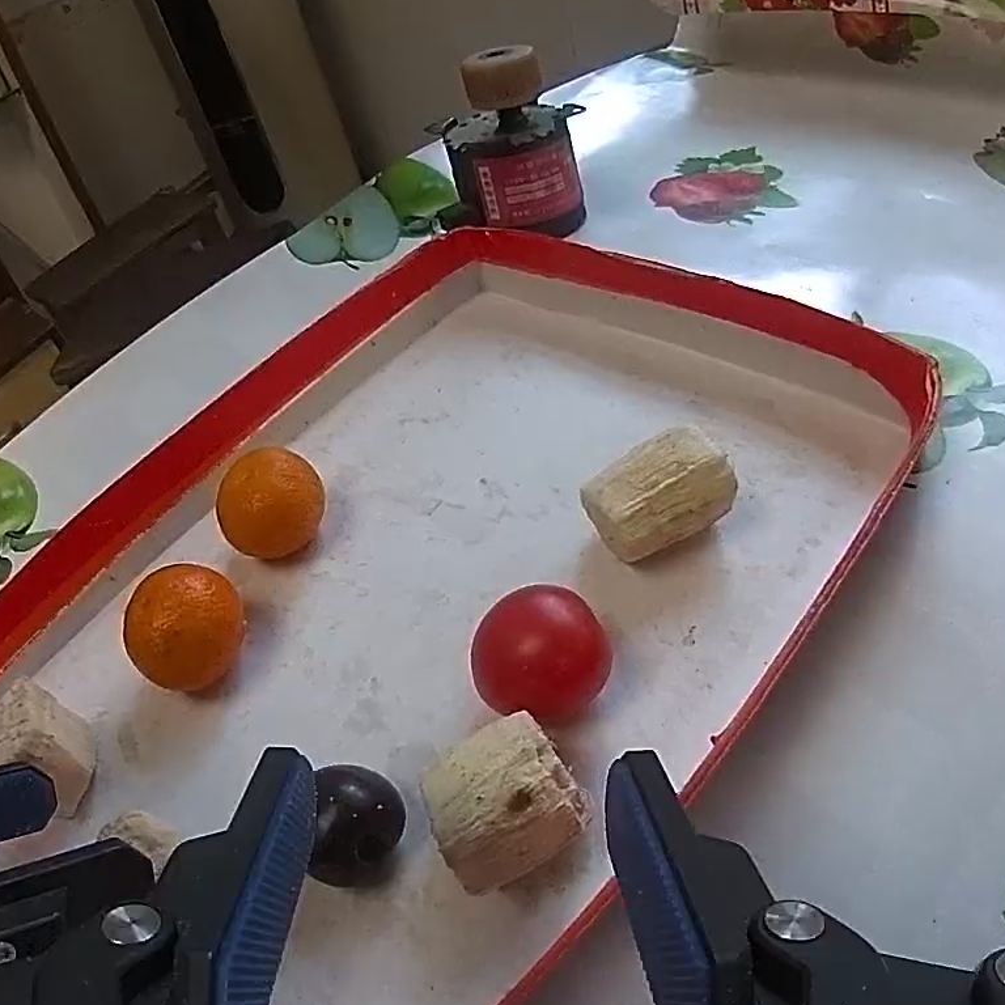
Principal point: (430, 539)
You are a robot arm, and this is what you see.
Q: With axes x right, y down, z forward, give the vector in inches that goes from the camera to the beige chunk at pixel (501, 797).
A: (0.4, 1.8, 5.9)
